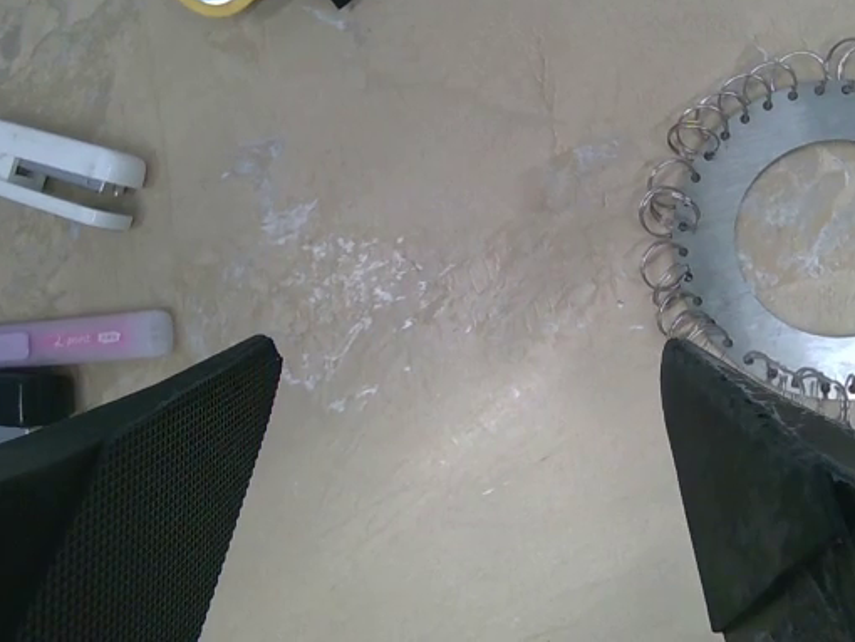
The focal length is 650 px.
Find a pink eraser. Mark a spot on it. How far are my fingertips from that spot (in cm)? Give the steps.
Where the fingertips would meet: at (468, 355), depth ≈ 14.8 cm
Pink eraser: at (69, 337), depth ≈ 33.3 cm
Ahead = object depth - fingertip depth = 33.3 - 14.8 = 18.5 cm
Right of the fingertips ≈ -21.7 cm
Down from the fingertips ≈ 2.3 cm
Total distance = √(ahead² + right² + down²) = √(18.5² + (-21.7)² + 2.3²) = 28.6 cm
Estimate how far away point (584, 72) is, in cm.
31.0
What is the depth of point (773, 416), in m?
0.096
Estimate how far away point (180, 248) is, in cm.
34.2
